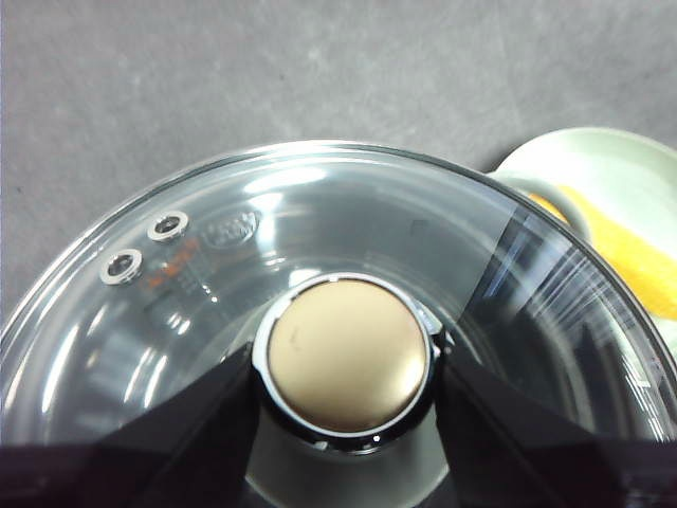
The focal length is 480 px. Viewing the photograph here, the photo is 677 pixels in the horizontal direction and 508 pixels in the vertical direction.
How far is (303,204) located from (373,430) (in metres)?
0.11

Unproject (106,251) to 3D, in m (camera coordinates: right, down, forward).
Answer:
(-0.085, -0.001, 0.171)

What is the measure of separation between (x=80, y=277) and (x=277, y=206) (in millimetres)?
73

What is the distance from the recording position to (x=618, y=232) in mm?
319

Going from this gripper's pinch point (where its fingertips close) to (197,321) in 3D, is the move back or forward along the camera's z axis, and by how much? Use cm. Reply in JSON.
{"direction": "forward", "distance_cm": 4.8}

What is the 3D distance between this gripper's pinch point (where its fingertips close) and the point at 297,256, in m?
0.07

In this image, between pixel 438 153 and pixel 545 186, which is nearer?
pixel 545 186

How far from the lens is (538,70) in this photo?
43.2 cm

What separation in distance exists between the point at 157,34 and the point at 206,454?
1.441 ft

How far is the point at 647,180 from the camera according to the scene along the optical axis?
380 millimetres

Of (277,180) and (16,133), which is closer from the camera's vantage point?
(277,180)

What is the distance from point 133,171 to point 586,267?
1.068 feet

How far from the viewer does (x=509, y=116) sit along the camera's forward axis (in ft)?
1.34

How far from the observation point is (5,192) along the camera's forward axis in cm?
36.0

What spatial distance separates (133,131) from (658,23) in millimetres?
495

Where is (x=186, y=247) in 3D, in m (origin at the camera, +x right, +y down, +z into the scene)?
(-0.060, -0.003, 0.179)

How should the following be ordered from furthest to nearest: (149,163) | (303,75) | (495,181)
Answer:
1. (303,75)
2. (149,163)
3. (495,181)

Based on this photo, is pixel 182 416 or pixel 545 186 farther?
pixel 545 186

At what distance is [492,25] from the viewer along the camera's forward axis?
0.45 meters

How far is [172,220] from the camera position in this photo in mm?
180

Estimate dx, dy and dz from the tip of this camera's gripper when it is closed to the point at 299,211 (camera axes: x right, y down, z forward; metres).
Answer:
(-0.018, -0.044, 0.058)

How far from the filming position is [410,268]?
0.629 feet

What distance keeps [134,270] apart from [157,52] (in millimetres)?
322

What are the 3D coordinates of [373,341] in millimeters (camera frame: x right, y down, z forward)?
(6, 19, 107)

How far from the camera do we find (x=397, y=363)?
0.10m

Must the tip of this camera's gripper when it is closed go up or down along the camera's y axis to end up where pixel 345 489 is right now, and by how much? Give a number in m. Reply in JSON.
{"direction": "down", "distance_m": 0.027}

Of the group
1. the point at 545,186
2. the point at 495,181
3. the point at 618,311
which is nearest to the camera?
the point at 618,311
